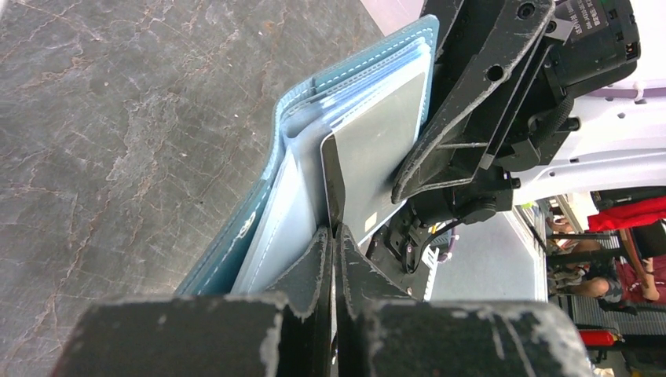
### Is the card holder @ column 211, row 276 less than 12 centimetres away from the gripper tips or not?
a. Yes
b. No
a

